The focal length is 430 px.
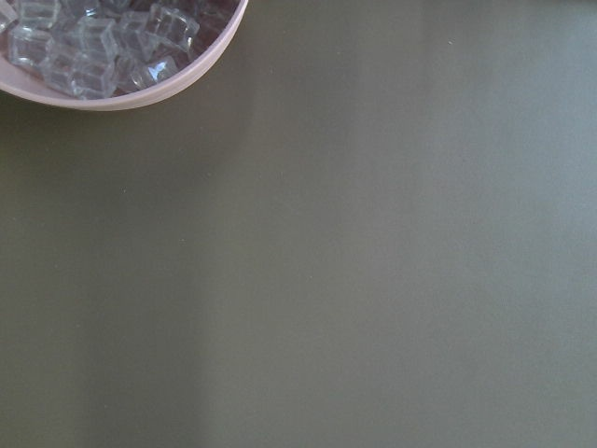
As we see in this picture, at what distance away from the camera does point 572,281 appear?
36.1cm

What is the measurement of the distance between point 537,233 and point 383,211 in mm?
132

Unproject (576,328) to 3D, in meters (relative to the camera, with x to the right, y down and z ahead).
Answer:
(0.232, 0.088, 0.361)

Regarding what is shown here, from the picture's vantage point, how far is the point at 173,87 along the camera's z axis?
0.828 ft

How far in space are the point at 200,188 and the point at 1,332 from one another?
0.183 meters

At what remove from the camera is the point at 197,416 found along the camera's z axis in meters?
0.334

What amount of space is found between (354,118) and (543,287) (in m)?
0.210

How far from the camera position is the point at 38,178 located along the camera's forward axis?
1.070 feet

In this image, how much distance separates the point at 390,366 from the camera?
0.347 metres

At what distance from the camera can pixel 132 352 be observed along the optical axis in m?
0.330

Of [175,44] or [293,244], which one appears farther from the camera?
[293,244]

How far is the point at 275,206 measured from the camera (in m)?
0.341

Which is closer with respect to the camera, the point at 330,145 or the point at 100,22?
the point at 100,22

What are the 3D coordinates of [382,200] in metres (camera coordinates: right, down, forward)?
(0.067, -0.018, 0.348)

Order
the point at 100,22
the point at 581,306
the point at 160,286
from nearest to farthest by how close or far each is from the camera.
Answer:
the point at 100,22
the point at 160,286
the point at 581,306

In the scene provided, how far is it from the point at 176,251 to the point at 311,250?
0.105m

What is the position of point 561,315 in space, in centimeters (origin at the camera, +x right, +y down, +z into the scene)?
(21.8, 7.8, 36.0)

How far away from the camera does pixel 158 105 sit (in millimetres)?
334

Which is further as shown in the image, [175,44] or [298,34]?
[298,34]

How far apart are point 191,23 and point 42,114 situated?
143 millimetres

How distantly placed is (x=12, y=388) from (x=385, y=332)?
0.946ft

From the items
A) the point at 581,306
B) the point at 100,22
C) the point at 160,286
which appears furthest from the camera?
the point at 581,306

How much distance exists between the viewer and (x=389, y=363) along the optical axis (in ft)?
1.138
